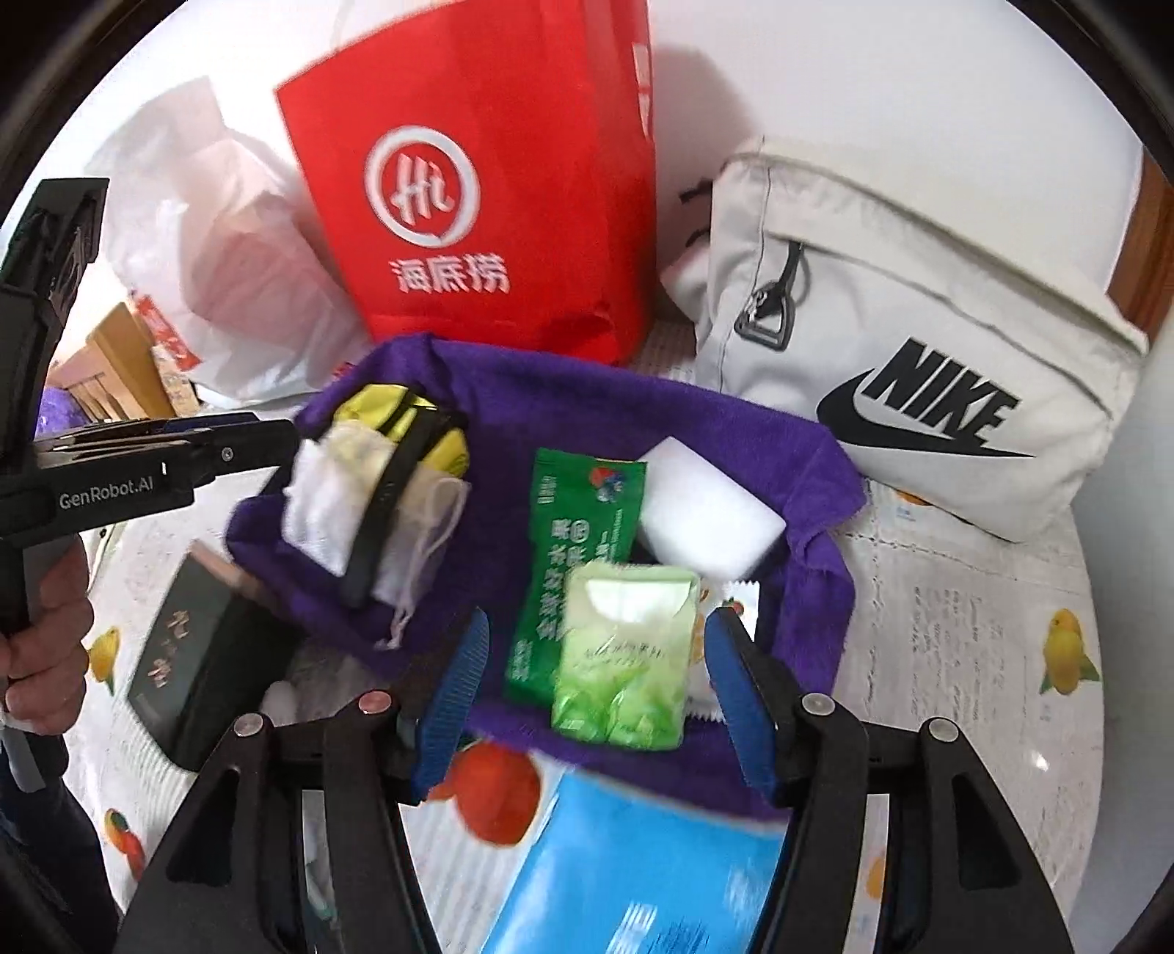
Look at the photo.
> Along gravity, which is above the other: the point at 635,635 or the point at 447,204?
point at 447,204
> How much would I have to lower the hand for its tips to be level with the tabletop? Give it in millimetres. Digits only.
88
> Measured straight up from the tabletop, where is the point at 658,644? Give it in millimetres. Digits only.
45
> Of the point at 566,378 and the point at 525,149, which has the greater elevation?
point at 525,149
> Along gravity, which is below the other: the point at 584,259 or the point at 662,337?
point at 662,337
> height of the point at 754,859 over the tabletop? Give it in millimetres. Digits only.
58
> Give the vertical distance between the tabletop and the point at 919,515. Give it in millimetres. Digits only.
0
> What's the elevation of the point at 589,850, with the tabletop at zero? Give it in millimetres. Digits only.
58
